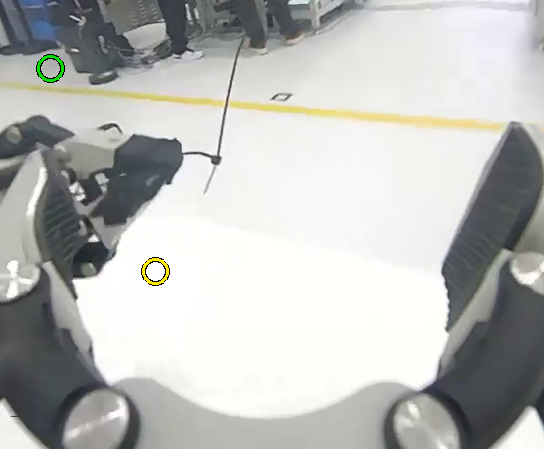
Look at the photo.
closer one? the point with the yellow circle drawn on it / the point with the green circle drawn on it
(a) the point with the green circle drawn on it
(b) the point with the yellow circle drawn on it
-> b
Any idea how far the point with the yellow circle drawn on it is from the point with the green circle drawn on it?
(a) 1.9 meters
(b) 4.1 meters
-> b
